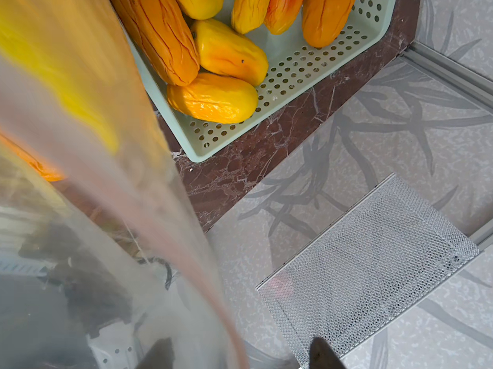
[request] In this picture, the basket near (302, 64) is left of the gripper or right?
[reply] right
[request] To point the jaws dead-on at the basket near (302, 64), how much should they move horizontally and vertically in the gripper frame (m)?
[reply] 0.095m to the right, 0.082m up
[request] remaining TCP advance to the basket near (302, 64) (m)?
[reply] about 0.379m
